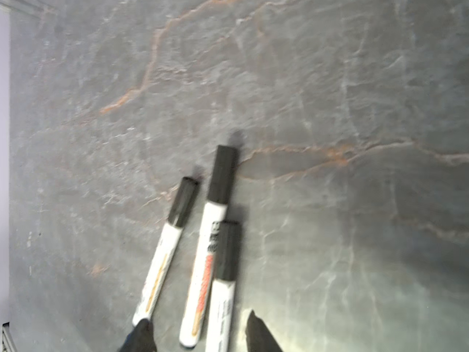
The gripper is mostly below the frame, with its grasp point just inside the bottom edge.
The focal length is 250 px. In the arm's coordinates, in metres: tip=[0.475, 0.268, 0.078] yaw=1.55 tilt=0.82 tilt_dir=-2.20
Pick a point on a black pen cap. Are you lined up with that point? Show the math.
Black pen cap: pixel (226, 259)
Spot straight below the gripper: (272, 279)
Offset right in the picture ≈ -0.024 m
Offset up in the picture ≈ 0.009 m
Picture right, in the arm's axes = (cos(yaw), sin(yaw)) = (cos(1.55), sin(1.55)) = (0.021, 1.000)
Picture up, in the arm's axes = (-sin(yaw), cos(yaw)) = (-1.000, 0.021)
Move = offset right × picture right + offset up × picture up = -0.024 × (0.021, 1.000) + 0.009 × (-1.000, 0.021) = (-0.010, -0.024) m
Goal = tip + move = (0.475, 0.268) + (-0.010, -0.024) = (0.465, 0.244) m
Distance to move = √((-0.010)² + (-0.024)²) = 0.026 m
Lined up (within 0.02 m)? 0.026 ≥ 0.02, so no
